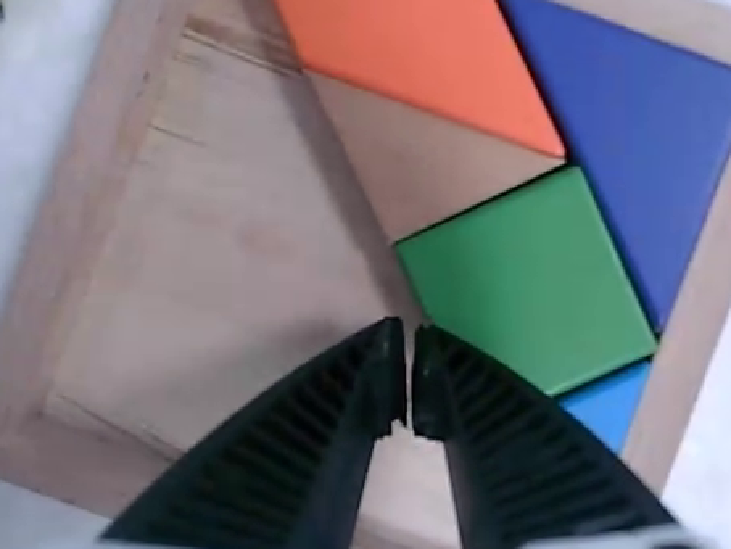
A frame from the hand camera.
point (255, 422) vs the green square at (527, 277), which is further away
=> The green square at (527, 277) is deeper.
